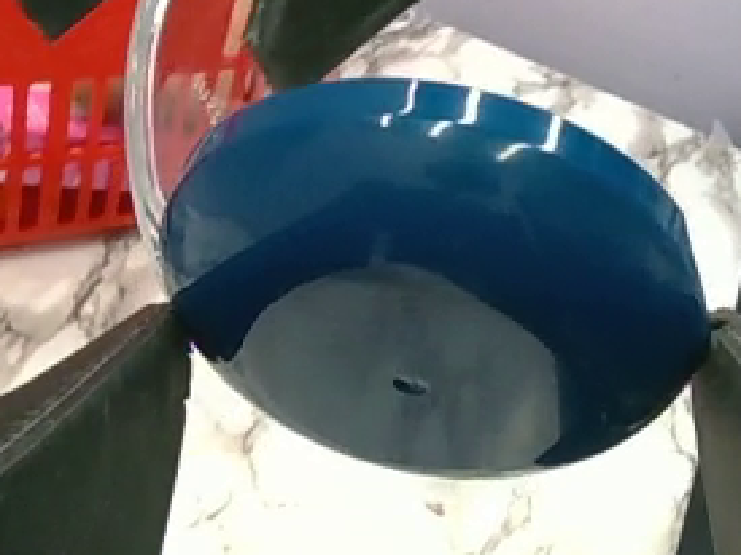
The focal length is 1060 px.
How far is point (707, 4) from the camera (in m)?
0.796
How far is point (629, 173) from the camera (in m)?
0.119
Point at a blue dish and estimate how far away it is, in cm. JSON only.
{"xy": [445, 284], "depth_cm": 11.5}
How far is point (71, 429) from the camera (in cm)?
10.5
